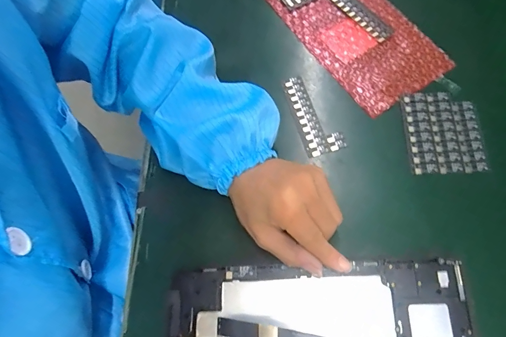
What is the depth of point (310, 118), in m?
0.353
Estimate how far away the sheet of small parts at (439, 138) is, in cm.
34.5
